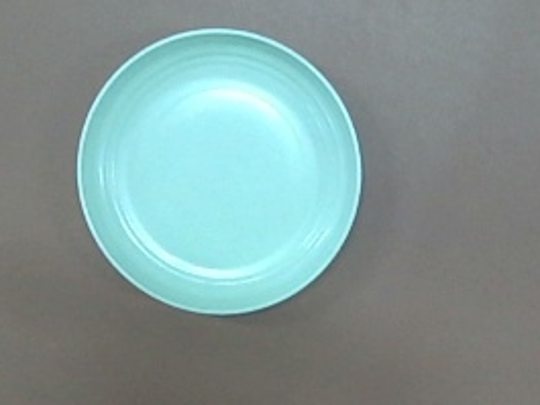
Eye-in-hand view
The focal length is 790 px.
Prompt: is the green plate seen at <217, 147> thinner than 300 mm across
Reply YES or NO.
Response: YES.

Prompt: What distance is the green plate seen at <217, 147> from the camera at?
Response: It's 56.3 cm away.

